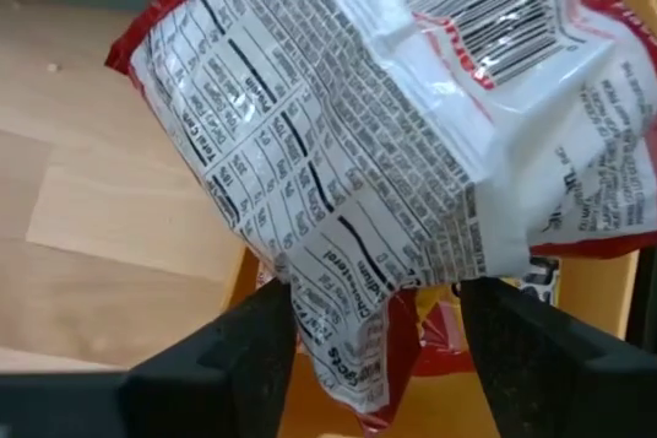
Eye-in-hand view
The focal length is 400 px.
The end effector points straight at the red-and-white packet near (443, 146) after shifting 8 mm to the right and 43 mm up.
